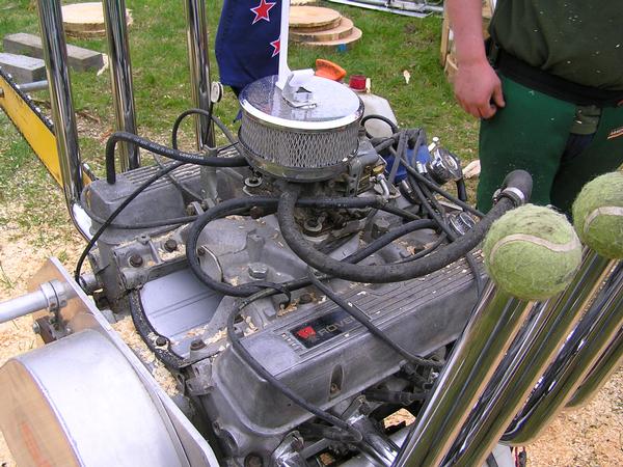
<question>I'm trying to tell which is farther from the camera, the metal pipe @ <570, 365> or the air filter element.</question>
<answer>The air filter element</answer>
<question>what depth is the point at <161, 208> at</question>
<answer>2.16 m</answer>
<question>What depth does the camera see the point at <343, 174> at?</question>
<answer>1.91 m</answer>
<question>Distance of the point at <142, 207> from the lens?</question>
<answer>2.13 m</answer>
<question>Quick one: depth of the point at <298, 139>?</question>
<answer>1.80 m</answer>
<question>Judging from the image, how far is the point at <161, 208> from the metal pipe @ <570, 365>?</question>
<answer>0.99 m</answer>
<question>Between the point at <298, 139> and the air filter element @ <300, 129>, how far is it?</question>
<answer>0.02 m</answer>
